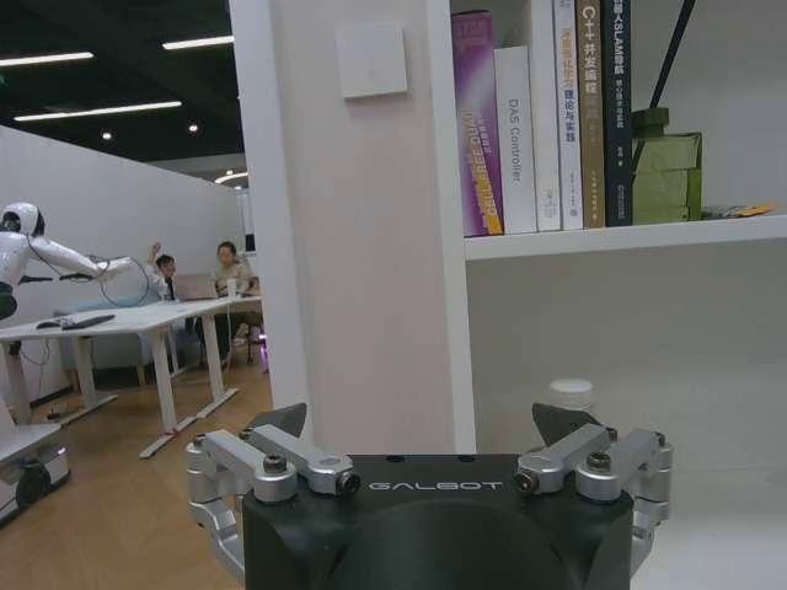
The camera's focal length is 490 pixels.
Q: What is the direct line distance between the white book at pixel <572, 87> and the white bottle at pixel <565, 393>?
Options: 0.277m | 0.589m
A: 0.277m
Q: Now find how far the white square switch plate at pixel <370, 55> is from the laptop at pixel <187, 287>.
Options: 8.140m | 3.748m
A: 3.748m
